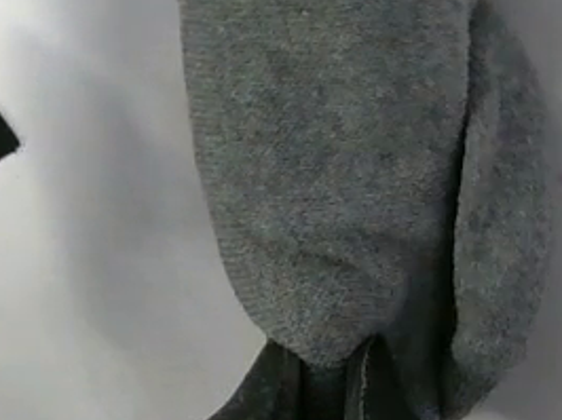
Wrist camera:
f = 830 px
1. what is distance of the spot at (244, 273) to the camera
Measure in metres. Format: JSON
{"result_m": 0.134}
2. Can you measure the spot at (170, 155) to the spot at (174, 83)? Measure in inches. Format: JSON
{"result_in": 0.7}
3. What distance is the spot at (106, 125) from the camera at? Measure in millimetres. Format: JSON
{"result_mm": 243}
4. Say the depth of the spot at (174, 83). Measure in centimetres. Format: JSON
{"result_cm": 21.6}
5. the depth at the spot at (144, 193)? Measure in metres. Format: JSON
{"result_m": 0.233}
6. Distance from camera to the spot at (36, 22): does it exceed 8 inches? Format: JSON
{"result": true}
